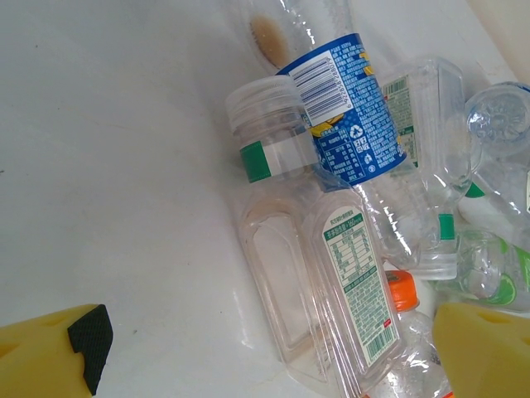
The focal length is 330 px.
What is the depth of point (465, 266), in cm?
24.5
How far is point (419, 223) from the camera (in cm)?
19.9
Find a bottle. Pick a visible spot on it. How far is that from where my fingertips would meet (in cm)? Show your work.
Where the fingertips would meet: pixel (270, 319), depth ≈ 9.4 cm
Bottle: pixel (311, 249), depth ≈ 14.8 cm
Forward = object depth - fingertip depth = 14.8 - 9.4 = 5.4 cm
Right of the fingertips ≈ 1.9 cm
Down from the fingertips ≈ -1.2 cm
Straight-line distance = √(forward² + right² + down²) = √(5.4² + 1.9² + (-1.2)²) = 5.8 cm
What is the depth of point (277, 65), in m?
0.217
